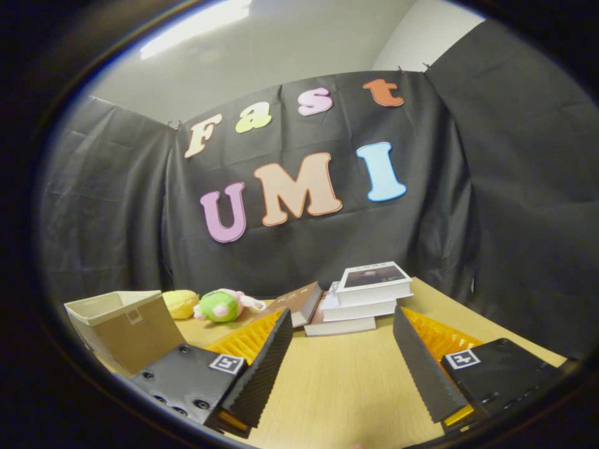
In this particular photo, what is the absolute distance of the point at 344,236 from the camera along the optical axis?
0.897m

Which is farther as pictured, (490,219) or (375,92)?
(375,92)

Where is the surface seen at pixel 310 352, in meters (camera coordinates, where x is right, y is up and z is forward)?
(0.005, -0.285, 0.329)

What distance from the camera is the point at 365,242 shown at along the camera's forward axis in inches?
33.44

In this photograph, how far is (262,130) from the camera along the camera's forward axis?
3.448 feet

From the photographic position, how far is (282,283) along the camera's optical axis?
0.971m

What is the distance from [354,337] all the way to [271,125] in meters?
1.174

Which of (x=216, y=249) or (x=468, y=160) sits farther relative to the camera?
(x=216, y=249)

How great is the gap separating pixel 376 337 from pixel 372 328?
42 millimetres

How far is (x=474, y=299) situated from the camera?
26.76 inches

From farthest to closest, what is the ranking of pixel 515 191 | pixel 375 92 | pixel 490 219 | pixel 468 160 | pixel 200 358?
pixel 375 92, pixel 468 160, pixel 490 219, pixel 515 191, pixel 200 358

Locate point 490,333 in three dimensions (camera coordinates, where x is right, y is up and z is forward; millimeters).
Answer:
(320, -225, 185)

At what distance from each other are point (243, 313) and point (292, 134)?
0.975 metres

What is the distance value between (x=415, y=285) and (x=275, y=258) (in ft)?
2.118

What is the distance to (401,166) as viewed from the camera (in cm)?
82.2

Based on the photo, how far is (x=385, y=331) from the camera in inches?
13.59

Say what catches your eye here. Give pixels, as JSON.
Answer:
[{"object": "wooden table", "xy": [339, 386]}]

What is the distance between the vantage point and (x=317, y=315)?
1.467ft
